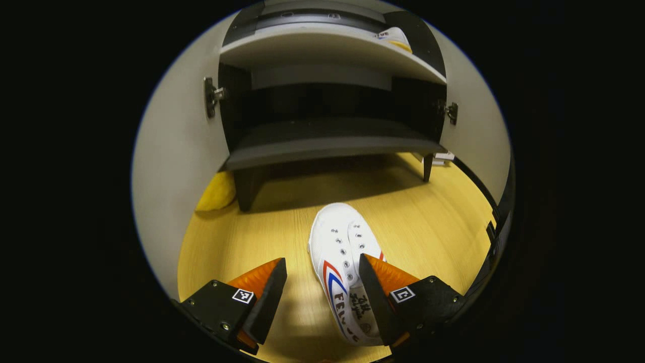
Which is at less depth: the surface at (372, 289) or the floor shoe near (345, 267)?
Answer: The surface at (372, 289) is nearer the lens.
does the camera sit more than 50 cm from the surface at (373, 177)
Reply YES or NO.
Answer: NO
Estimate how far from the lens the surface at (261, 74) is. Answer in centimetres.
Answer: About 26.8 cm from the camera.
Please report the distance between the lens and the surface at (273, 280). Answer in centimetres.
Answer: Depth: 10.2 cm.
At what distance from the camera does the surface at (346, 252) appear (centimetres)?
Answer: I'd say 15.5 cm.
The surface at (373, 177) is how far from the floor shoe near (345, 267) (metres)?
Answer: About 0.256 m apart.
